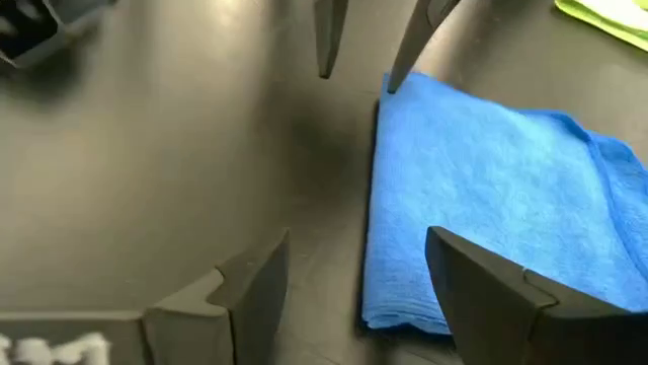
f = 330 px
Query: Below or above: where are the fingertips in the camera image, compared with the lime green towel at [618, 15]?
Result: Below
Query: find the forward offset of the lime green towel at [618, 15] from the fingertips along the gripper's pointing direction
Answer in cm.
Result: 25.3 cm
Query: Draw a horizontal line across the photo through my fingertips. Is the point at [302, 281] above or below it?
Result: Below
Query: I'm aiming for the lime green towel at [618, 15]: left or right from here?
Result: Right
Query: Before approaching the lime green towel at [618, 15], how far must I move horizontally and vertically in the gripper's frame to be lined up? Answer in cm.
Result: Right by 26.8 cm and up by 9.7 cm
